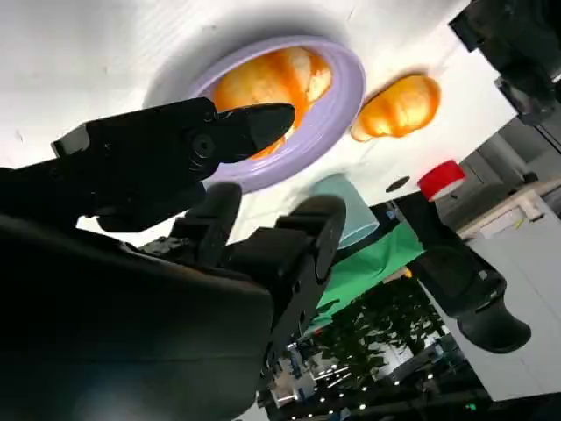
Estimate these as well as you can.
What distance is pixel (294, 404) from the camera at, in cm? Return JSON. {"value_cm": 451.1}
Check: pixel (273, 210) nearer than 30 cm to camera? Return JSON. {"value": false}
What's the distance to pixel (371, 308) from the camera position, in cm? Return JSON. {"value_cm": 446.9}
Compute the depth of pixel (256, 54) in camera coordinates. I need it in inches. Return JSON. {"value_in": 9.0}
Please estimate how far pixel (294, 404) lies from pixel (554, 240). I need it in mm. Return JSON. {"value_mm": 3731}
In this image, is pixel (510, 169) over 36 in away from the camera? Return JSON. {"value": true}
